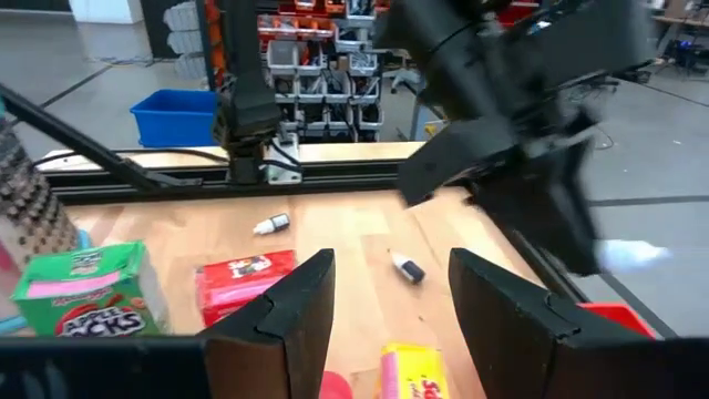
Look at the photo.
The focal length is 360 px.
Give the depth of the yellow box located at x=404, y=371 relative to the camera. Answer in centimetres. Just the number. 19.4
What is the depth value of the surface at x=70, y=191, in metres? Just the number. 0.510
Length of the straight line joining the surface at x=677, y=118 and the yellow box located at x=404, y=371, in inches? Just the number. 187.4
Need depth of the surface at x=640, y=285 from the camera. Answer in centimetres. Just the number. 159.0
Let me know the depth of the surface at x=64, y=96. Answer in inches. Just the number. 116.1
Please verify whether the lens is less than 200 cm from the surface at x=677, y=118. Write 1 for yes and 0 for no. 0
